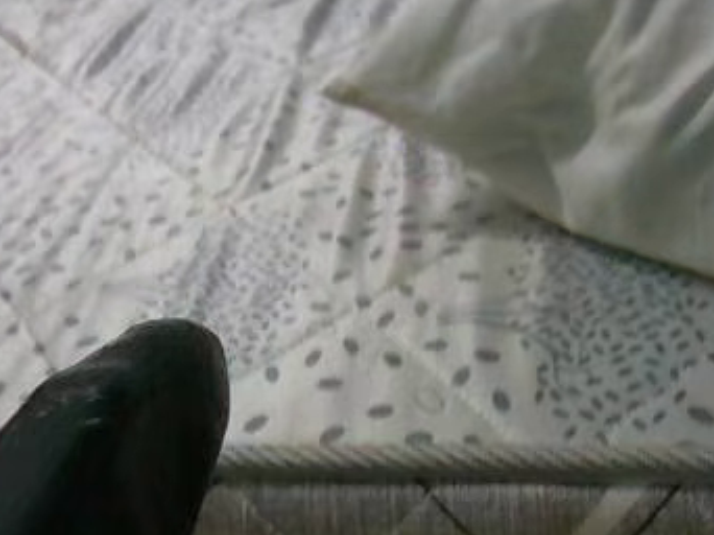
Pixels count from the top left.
Tell me if pixel (128, 72) is nearer to the camera than 300 millimetres. Answer yes or no. No
What distance is pixel (422, 400) from the camera at? Use a full sentence. The distance between the lens and pixel (422, 400) is 272 millimetres.
For pixel (253, 515) and pixel (38, 180), which is farther from the camera? Use a full sentence. Between pixel (253, 515) and pixel (38, 180), the greater distance from the camera belongs to pixel (38, 180).
